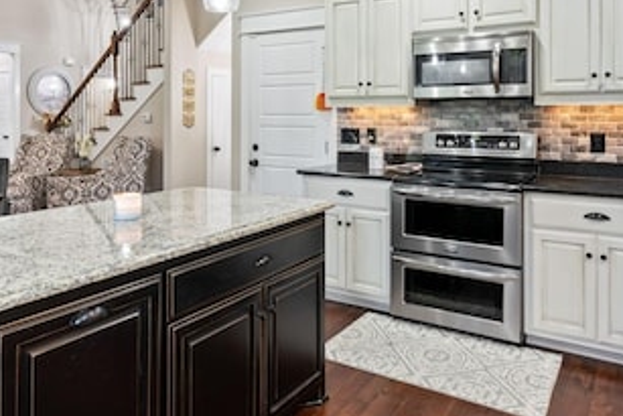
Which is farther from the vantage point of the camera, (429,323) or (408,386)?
(429,323)

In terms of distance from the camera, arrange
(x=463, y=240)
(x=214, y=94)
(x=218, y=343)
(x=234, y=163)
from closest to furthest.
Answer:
(x=218, y=343)
(x=463, y=240)
(x=234, y=163)
(x=214, y=94)

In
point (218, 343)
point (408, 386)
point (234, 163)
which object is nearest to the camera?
point (218, 343)

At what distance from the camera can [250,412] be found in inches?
92.6

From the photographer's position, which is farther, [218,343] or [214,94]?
[214,94]

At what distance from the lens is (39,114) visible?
8.18m

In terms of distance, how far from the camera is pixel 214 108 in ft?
23.3

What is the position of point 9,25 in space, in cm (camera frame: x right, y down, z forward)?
(-433, -263, 769)

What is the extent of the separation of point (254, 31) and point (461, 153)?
2.34m

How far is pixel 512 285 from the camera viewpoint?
3.43 metres

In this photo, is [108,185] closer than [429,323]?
No

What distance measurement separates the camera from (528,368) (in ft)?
10.6

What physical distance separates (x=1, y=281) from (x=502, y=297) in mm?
2841

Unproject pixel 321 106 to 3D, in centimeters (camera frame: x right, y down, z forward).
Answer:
(9, -89, 476)

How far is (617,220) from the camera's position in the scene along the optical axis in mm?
3080

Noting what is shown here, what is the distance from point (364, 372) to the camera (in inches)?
126

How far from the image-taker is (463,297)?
366 cm

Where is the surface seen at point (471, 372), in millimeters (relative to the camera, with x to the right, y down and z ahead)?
(867, 867, 3173)

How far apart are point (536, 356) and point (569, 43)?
1892 millimetres

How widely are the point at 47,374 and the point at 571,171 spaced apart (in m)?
3.40

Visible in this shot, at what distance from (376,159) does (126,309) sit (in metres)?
2.92

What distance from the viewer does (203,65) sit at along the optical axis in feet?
21.5

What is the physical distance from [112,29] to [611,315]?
858 centimetres
